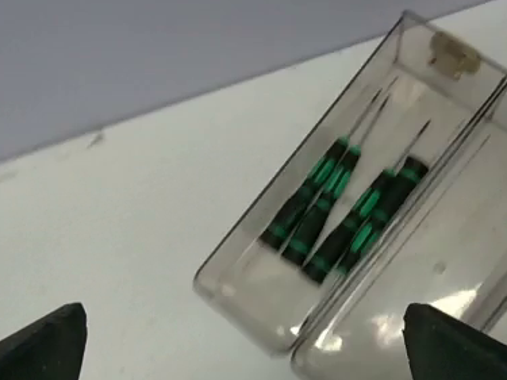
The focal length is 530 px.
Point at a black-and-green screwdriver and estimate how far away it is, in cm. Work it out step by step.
Pixel: (291, 211)
Edge pixels: (268, 245), (381, 89)
Span in pixels = √((381 - 268)² + (245 - 89)²) = 193 px
Actual span ≈ 15.0 cm
Depth = focal length · actual span / span in pixels = 530 · 15.0 / 193 = 41.2 cm
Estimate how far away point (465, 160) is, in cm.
39.2
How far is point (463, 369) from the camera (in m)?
0.109
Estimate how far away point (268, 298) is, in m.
0.400
